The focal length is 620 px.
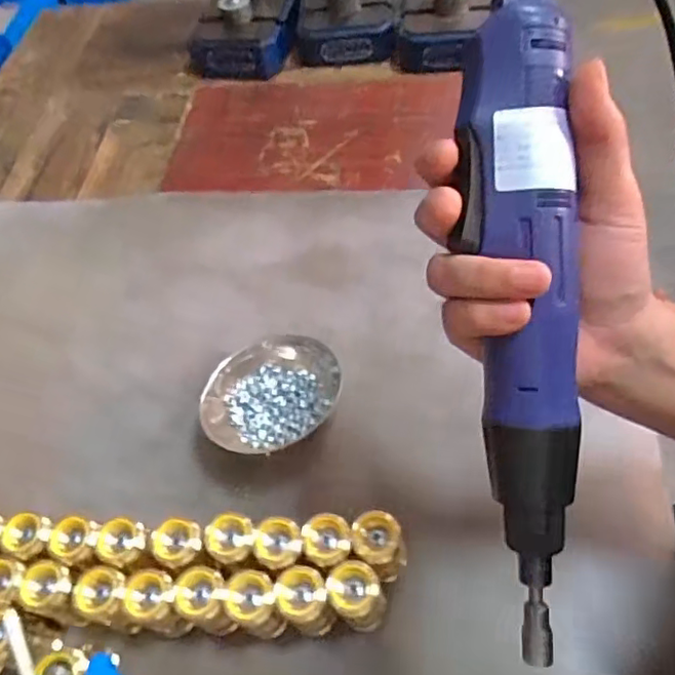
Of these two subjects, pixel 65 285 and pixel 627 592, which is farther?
pixel 65 285

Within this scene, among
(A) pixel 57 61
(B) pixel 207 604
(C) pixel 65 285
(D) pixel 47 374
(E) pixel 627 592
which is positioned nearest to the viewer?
(B) pixel 207 604

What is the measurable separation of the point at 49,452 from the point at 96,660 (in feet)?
0.690

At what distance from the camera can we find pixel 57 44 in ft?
2.853

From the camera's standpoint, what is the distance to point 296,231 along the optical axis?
619mm

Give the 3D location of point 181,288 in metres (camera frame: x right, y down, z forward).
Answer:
(-0.150, -0.047, 0.592)

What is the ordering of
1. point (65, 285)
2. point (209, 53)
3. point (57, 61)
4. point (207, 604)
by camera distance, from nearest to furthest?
point (207, 604) < point (65, 285) < point (209, 53) < point (57, 61)

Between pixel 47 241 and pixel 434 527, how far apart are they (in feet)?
1.581

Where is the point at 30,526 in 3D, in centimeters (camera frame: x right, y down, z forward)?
(-20.9, 12.9, 42.0)

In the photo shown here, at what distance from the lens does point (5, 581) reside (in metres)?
0.402

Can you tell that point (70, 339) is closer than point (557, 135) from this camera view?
No

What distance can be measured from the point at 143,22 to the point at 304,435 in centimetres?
74.6

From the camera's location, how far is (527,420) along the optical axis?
24.1 cm

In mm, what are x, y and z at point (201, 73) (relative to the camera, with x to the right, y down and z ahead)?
(-177, -344, 804)

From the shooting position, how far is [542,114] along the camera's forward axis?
0.757ft

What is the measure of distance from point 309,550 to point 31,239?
46.5cm

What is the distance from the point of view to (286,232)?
2.029ft

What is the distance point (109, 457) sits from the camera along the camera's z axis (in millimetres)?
512

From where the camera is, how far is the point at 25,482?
1.695ft

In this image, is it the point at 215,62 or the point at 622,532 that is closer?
the point at 622,532

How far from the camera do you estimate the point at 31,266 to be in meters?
0.629

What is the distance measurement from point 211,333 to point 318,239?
0.142 metres

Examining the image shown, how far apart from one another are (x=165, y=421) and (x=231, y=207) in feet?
0.806
